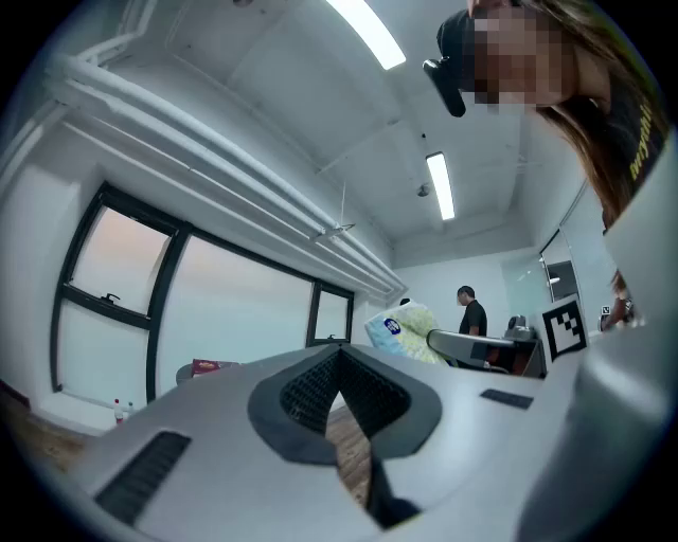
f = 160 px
Prompt: Say which is nearer to the lens: pixel x=453, y=254 or pixel x=431, y=165. Reply in plain English.
Response: Pixel x=431, y=165, I think.

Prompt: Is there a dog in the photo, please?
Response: No, there is no dog in view.

Prompt: Between the packet at x=408, y=329 and pixel x=313, y=315, which is nearer the lens? Reply in plain English.
Response: The packet at x=408, y=329 is closest.

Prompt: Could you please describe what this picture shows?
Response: A fisheye view from a gripper shows a white room with dark-framed windows, ceiling lights, a colourful package and a few people, one of them close to the camera with a blurred face.

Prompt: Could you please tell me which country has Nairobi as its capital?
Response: Kenya

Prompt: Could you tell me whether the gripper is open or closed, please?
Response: It looks closed or nearly closed.

Prompt: Distance from camera: which is greater, pixel x=327, y=169 or pixel x=453, y=275? Reply in plain English.
Response: Pixel x=453, y=275 is further away.

Prompt: What distance is pixel x=255, y=145 from the camera at? Reply in plain English.
Response: 1.3 m from the camera.

